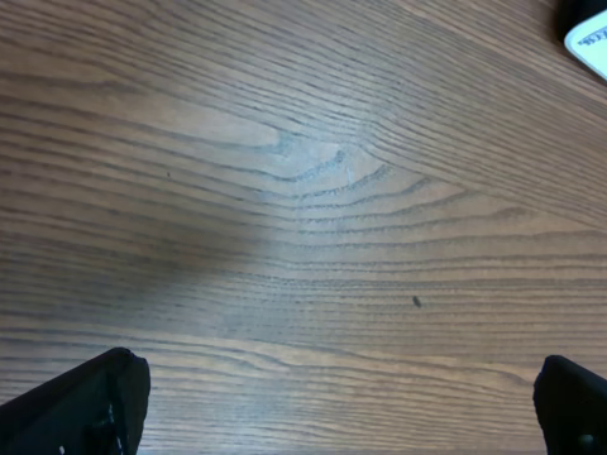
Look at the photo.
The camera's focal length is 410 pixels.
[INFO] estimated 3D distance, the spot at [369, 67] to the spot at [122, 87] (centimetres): 13
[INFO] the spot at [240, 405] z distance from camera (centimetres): 25
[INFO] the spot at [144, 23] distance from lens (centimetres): 20
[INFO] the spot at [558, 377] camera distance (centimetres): 8
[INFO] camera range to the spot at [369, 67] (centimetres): 24
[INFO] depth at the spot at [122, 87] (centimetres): 21
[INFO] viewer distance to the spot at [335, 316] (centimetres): 26
